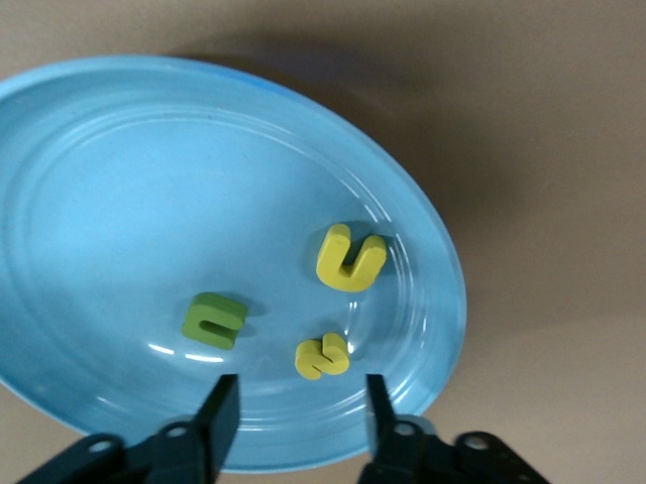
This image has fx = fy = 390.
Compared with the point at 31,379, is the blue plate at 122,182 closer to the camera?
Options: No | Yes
Yes
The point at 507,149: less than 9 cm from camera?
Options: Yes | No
No
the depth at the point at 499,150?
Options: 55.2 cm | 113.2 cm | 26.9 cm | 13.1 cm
13.1 cm
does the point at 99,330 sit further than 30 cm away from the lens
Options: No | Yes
No
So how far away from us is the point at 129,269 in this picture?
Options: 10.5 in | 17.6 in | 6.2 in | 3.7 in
6.2 in
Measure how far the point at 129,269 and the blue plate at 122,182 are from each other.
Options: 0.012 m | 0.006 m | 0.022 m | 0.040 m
0.040 m
